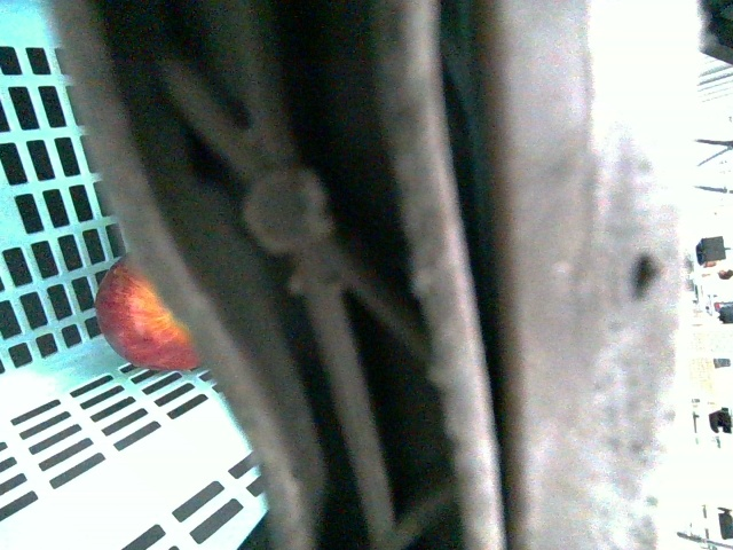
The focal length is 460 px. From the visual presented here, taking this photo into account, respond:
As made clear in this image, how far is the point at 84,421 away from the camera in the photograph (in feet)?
0.742

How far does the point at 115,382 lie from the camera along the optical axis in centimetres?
25.1

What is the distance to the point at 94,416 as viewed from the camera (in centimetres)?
22.9

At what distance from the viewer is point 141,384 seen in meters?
0.249

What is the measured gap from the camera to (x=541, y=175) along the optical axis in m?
0.063
